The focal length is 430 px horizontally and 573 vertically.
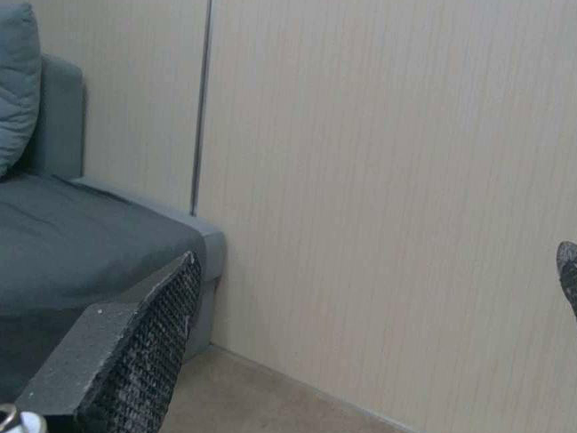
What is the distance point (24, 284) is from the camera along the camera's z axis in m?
0.753

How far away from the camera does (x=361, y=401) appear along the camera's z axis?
3.692 ft

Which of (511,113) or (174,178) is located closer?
(511,113)

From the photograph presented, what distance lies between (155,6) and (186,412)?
83.5cm

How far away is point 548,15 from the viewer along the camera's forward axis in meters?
0.856

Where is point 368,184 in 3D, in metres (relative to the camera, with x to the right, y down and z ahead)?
(0.198, -0.058, 1.063)

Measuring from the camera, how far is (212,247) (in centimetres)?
120.1

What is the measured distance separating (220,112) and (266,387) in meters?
0.573

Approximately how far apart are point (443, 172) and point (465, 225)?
10.5 centimetres

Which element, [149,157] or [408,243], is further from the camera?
[149,157]

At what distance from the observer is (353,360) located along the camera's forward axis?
1.124m

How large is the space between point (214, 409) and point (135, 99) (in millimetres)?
733

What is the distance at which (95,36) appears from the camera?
1405mm

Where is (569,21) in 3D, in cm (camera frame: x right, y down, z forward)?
(57.3, -30.0, 84.0)

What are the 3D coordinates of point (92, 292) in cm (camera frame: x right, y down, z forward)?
(-36.0, 10.8, 84.8)

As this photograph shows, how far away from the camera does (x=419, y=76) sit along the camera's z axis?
38.85 inches

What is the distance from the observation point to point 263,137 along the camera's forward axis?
1.183m

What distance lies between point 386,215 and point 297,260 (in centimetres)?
26.4

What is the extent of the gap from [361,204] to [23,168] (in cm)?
98.0

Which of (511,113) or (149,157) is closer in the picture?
(511,113)

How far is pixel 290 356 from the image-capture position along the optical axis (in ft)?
3.970
